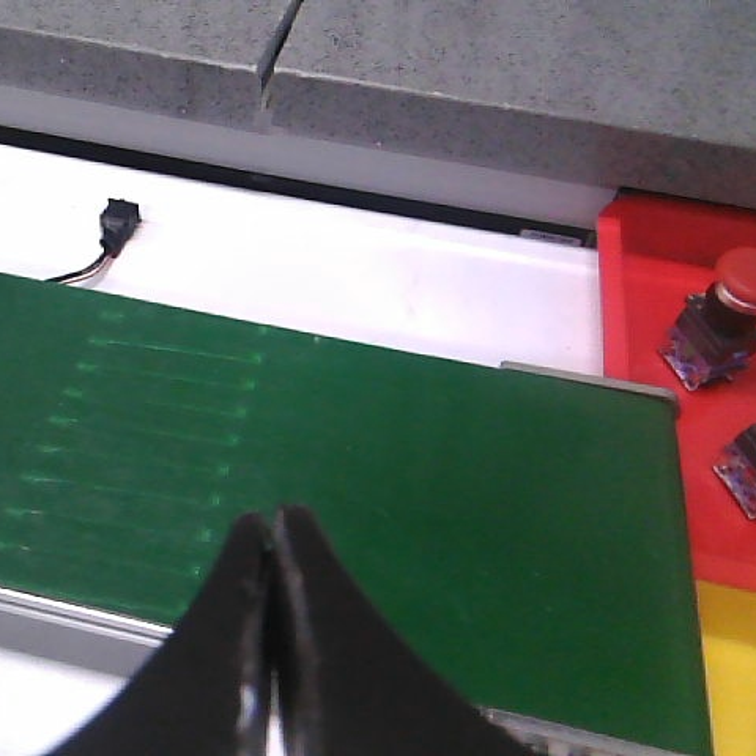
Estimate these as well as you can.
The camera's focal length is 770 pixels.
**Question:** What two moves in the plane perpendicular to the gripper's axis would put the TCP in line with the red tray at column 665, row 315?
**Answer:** Right 23.2 cm, down 6.8 cm

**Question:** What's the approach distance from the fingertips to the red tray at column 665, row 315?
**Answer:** 35.0 cm

